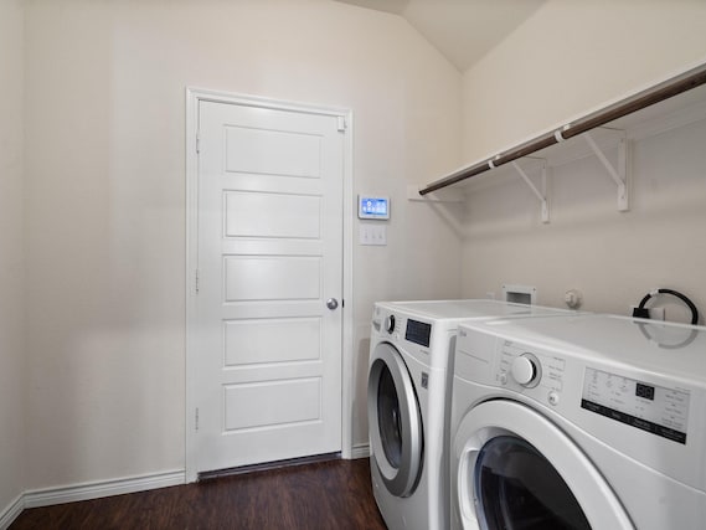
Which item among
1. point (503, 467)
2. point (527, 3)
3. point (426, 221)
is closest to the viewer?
point (503, 467)

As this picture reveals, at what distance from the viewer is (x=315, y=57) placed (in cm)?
207

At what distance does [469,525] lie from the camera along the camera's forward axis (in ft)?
3.01

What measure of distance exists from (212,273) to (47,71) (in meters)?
1.18

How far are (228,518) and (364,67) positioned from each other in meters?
2.45

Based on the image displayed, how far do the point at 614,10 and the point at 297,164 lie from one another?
5.11 ft

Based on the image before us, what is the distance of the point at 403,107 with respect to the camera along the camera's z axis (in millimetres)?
2233

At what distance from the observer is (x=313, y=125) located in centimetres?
208

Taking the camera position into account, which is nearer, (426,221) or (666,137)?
(666,137)

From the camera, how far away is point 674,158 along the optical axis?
3.79 feet

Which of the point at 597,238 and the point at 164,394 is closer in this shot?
the point at 597,238

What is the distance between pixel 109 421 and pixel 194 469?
477mm

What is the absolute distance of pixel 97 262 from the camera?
5.84ft

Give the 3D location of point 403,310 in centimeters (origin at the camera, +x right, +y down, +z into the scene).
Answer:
(20, 18, 138)

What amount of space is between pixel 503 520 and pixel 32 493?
2.05 m

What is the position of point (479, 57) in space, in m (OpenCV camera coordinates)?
(0.78, -1.26, 2.15)

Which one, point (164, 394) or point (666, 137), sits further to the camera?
point (164, 394)

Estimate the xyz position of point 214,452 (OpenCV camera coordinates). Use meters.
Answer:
(-0.73, 0.98, 1.91)

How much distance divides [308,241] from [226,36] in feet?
3.83

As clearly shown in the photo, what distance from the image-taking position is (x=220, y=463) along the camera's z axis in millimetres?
1914

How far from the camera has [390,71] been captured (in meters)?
2.20

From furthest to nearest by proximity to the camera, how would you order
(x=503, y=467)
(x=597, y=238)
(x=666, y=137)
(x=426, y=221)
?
(x=426, y=221) → (x=597, y=238) → (x=666, y=137) → (x=503, y=467)

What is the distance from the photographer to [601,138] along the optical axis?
4.40 ft
